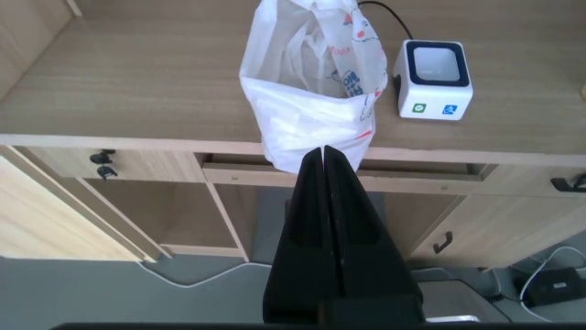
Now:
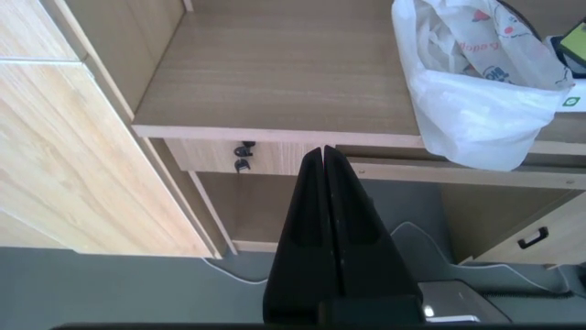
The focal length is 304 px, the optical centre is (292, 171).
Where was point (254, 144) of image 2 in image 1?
[114, 152]
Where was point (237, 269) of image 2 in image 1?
[171, 272]
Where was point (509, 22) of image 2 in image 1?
[361, 26]
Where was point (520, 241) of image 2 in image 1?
[435, 245]
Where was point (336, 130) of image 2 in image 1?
[179, 138]
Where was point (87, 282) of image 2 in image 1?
[19, 286]
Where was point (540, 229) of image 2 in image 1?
[446, 234]
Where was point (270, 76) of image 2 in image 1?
[134, 83]
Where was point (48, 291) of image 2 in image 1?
out of view
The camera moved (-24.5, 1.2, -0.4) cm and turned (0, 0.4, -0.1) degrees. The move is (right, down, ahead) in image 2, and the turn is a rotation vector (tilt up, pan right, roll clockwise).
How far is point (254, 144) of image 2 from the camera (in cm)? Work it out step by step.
Same point in image 1: (114, 152)
Lens distortion: small
Without the rotation = (114, 152) rotated by (0, -0.4, 0.1) degrees = (111, 152)
Disparity in x = 111 - 254 = -143 px
Pixels from centre = 111 - 292 = -181 px
Depth = (focal length * move right - pixels from centre * move ahead) / disparity = (304 * (-24.5) - (-181) * (-0.4)) / (-143) = (-7448 - 72.4) / (-143) = -7520.4 / (-143) = 52.6 cm
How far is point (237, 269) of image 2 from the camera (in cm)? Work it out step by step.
Same point in image 1: (171, 272)
Lens distortion: small
Without the rotation = (171, 272) rotated by (0, -0.4, 0.1) degrees = (168, 272)
Disparity in x = 168 - 237 = -69 px
Pixels from centre = 168 - 292 = -124 px
Depth = (focal length * move right - pixels from centre * move ahead) / disparity = (304 * (-24.5) - (-124) * (-0.4)) / (-69) = (-7448 - 49.6) / (-69) = -7497.6 / (-69) = 108.7 cm
